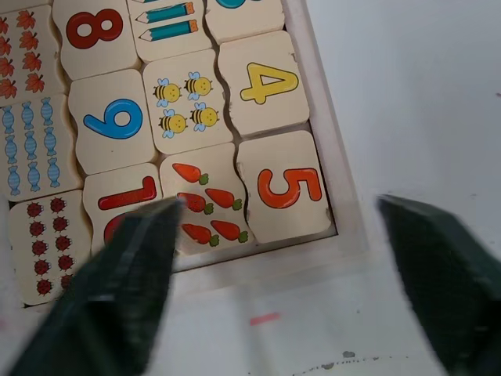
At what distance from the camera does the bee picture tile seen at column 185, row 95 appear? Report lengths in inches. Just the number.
4.3
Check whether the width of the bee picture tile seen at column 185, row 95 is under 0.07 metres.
Yes
